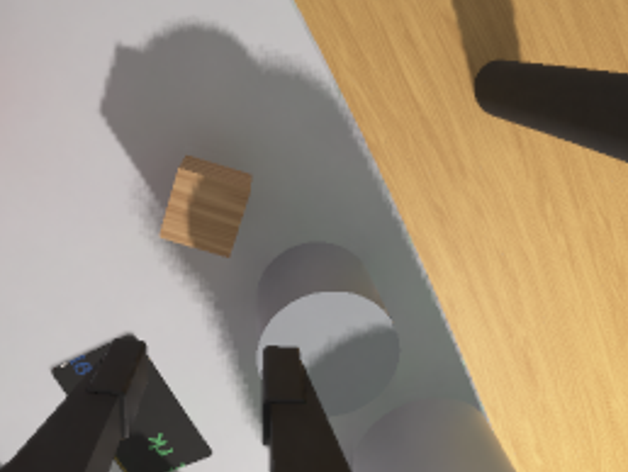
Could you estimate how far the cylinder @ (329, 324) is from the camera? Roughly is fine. 247 mm
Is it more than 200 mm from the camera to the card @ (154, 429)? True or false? true
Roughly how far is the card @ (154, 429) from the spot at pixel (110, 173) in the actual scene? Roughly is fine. 142 mm
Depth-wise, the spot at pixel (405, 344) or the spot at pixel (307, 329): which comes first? the spot at pixel (307, 329)
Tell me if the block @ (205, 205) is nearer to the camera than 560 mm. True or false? true
